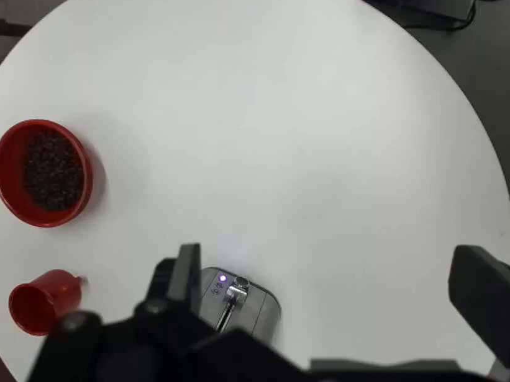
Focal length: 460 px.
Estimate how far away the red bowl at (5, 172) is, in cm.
71.6
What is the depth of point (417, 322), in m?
0.666
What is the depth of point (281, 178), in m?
0.667
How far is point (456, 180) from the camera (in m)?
0.606
